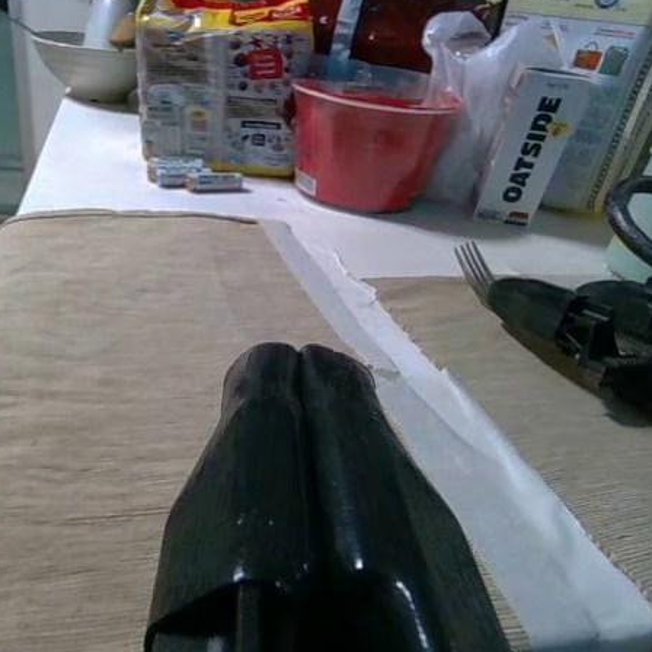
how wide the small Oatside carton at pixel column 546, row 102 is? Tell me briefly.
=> Close to 5.2 cm.
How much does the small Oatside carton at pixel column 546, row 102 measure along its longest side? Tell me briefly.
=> It measures roughly 11.5 cm.
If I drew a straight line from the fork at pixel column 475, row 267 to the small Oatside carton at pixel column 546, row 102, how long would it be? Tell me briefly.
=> Around 14.0 cm, point to point.
